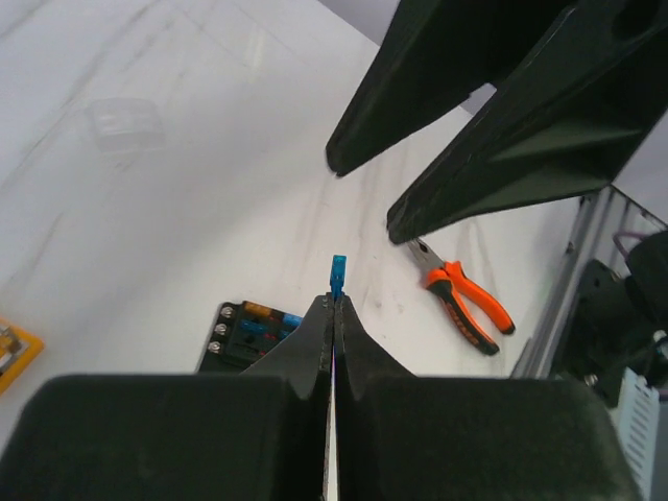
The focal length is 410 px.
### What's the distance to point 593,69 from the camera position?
0.093 m.

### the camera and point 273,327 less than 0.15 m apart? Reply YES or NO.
NO.

